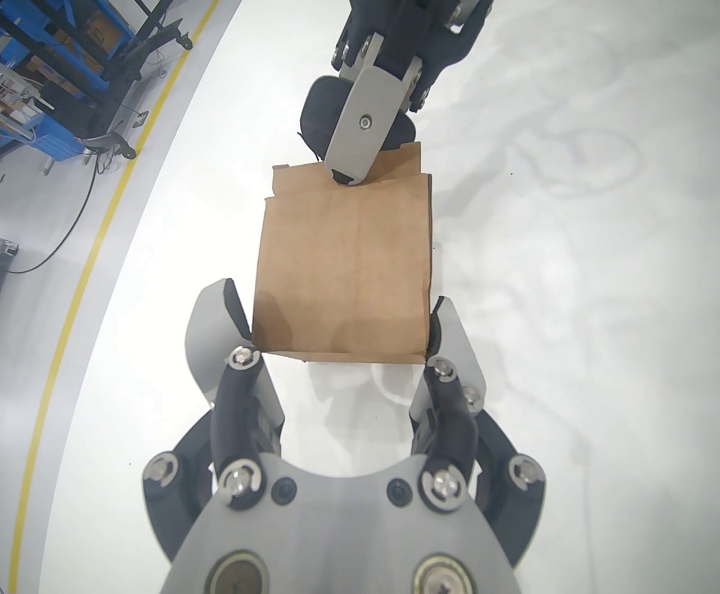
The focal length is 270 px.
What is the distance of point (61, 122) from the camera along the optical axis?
1.445 metres

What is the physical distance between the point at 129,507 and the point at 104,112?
2.402 m

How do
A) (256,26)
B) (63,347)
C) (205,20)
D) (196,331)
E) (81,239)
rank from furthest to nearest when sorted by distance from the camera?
(205,20) > (81,239) > (63,347) > (256,26) > (196,331)

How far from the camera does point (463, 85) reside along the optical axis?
8.77 inches

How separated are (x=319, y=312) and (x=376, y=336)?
0.025m

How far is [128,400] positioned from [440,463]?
0.927 feet

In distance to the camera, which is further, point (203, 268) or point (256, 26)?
point (256, 26)

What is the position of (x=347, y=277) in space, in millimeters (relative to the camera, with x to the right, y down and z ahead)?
(1, -10, 112)

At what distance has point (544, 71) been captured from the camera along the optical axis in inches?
8.01

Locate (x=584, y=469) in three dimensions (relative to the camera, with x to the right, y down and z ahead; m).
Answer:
(0.127, 0.088, 0.132)

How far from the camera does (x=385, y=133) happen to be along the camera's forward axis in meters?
0.109

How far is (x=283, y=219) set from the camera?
0.414ft

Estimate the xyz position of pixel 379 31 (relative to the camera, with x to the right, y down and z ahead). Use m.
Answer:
(0.013, -0.097, 0.090)

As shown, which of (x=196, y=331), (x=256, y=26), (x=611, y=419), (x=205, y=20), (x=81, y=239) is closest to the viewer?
(x=196, y=331)

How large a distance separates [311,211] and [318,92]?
2.11 inches

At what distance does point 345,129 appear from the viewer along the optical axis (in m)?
0.109

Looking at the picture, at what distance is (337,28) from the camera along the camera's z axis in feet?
0.972

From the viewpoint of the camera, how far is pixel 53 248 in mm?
1653

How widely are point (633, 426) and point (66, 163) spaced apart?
3.255 metres

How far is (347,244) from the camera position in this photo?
0.380 feet

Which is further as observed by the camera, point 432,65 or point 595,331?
point 595,331

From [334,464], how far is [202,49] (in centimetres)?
261.3
